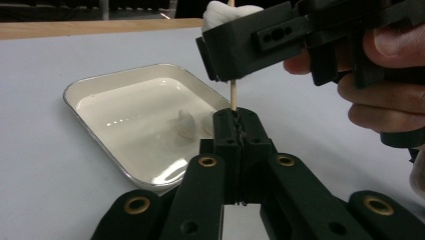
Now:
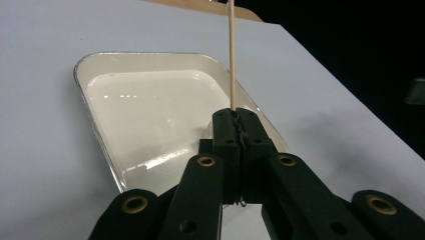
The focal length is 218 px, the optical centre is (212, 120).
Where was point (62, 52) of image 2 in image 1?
[48, 88]
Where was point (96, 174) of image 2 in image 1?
[101, 167]
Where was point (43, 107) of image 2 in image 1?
[47, 130]
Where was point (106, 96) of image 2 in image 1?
[94, 112]
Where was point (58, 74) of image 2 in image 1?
[50, 105]
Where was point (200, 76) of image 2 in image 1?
[167, 82]
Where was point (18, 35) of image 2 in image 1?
[9, 83]
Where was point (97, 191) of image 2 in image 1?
[105, 178]
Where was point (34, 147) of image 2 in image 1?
[49, 158]
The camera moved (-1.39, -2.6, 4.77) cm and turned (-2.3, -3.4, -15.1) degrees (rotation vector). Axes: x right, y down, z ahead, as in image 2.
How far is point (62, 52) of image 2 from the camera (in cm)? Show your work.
Same point in image 1: (48, 88)
Lens distortion: small
With the camera's turn undone = (48, 88) rotated by (2.3, 3.4, 15.1) degrees = (80, 42)
Parallax in x = 80 - 62 = 18 px
Pixels from centre = 80 - 212 = -132 px
Depth = (focal length * move right - pixels from centre * move ahead) / parallax = (218 * (-1.39) - (-132) * 4.77) / 18 = (-303.02 - (-629.64)) / 18 = 326.62 / 18 = 18.1 cm
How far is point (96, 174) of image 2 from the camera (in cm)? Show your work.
Same point in image 1: (101, 167)
Lens distortion: small
With the camera's turn undone = (101, 167) rotated by (2.3, 3.4, 15.1) degrees = (110, 129)
Parallax in y = 129 - 174 = -45 px
Pixels from centre = 129 - 120 = 9 px
Depth = (focal length * move down - pixels from centre * move ahead) / parallax = (218 * (-2.6) - 9 * 4.77) / (-45) = (-566.8 - 42.93) / (-45) = -609.73 / (-45) = 13.5 cm
